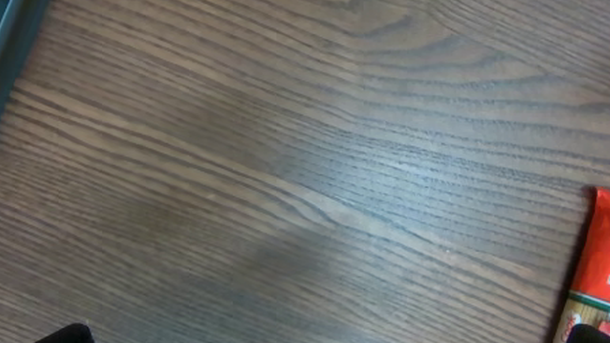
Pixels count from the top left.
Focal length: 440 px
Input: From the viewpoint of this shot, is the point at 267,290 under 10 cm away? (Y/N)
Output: N.
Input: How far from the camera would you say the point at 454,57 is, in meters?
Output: About 0.272 m.
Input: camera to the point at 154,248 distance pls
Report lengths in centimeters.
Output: About 26.0 cm.
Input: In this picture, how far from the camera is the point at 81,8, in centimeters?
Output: About 26.5 cm.
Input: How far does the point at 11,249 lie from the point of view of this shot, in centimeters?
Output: About 25.7 cm.
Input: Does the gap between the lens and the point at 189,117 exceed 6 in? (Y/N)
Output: Y.
